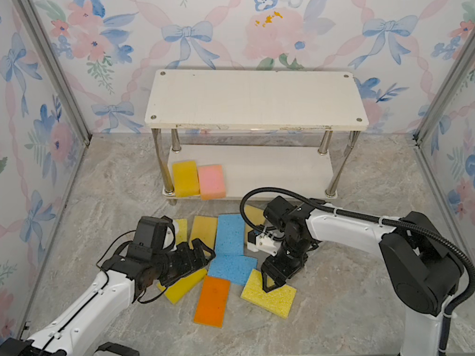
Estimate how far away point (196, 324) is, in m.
0.833
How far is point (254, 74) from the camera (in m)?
0.887
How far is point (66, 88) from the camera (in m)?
1.085
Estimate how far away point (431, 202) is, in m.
1.059
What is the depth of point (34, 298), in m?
0.923
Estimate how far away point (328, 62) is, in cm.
105.3
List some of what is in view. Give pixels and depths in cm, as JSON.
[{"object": "yellow sponge", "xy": [186, 183], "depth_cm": 98.7}, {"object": "orange sponge", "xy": [211, 306], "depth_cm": 85.6}, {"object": "white two-tier shelf", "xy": [291, 125], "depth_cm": 77.4}]
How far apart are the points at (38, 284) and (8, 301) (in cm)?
10.0
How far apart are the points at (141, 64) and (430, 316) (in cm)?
94.9
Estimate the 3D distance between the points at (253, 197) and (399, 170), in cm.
62.4
